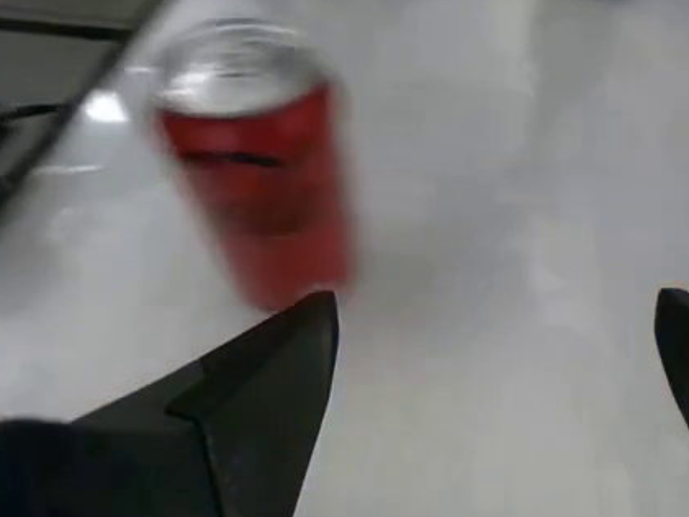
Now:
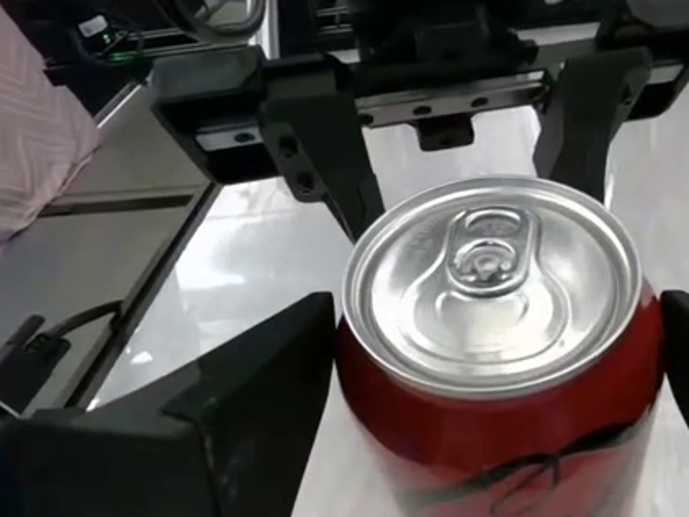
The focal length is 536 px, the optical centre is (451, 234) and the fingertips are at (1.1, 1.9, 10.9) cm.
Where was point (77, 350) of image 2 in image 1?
[24, 135]
